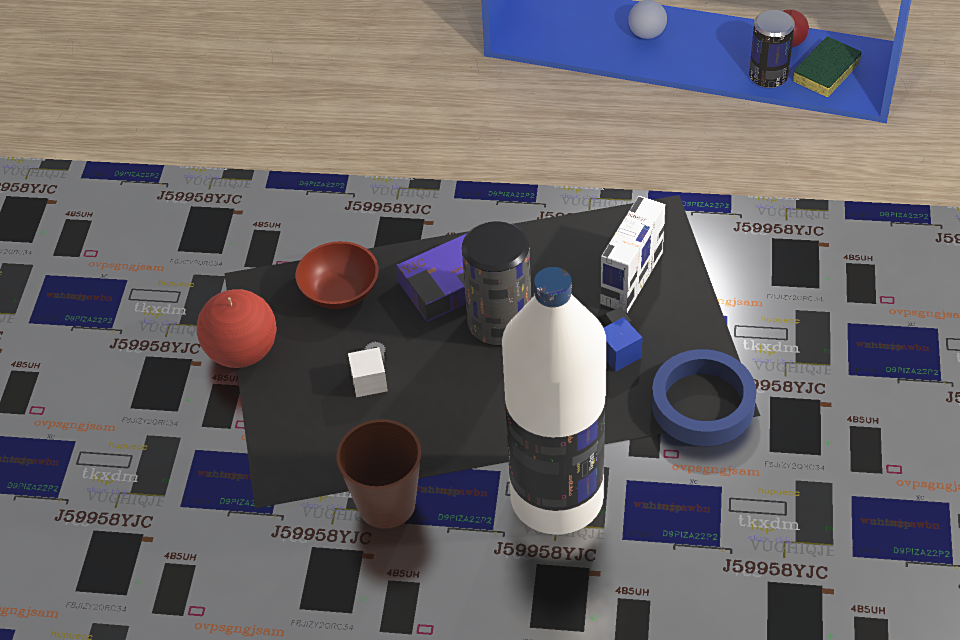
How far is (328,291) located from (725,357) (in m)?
0.419

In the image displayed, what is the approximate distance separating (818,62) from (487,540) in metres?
1.567

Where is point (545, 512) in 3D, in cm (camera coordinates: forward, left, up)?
(159.8, -6.0, -17.6)

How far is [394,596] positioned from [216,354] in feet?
1.036

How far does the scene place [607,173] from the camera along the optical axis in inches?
112.23

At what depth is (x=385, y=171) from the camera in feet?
9.436

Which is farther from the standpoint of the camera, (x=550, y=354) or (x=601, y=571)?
(x=601, y=571)

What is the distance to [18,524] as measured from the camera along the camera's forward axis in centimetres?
165.8

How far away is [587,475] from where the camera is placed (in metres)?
1.566

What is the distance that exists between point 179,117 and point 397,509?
1.532 metres

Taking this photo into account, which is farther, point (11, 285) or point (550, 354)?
point (11, 285)

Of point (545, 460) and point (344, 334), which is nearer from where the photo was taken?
point (545, 460)

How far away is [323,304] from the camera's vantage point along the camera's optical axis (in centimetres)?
178.1

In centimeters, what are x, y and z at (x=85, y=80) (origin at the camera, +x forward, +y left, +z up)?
(305.1, 69.0, 41.9)

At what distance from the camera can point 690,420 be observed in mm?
1670

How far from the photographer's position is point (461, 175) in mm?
2863

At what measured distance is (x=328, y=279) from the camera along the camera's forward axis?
1.831 m
